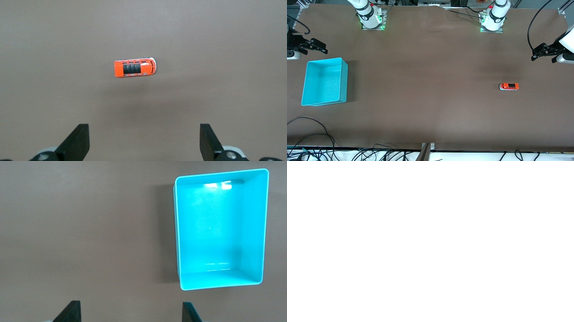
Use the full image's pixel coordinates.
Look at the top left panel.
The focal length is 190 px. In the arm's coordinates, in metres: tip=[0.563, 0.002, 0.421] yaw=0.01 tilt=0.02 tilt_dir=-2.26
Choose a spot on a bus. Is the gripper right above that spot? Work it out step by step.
Bus: pixel (135, 68)
Where the gripper would land: (155, 62)
Error right in the image: about -0.056 m
Error up in the image: about -0.010 m
Image right, in the arm's axes = (cos(yaw), sin(yaw)) = (cos(0.01), sin(0.01)) = (1.000, 0.010)
Image up, in the arm's axes = (-sin(yaw), cos(yaw)) = (-0.010, 1.000)
Move = error right * image right + error up * image up = -0.056 * (1.000, 0.010) + (-0.010) * (-0.010, 1.000) = (-0.056, -0.011) m
Goal = tip + move = (0.563, 0.002) + (-0.056, -0.011) = (0.507, -0.009) m
Distance to move = sqrt((-0.056)^2 + (-0.011)^2) = 0.057 m
Lined up (within 0.02 m)? 0.057 >= 0.02, so no
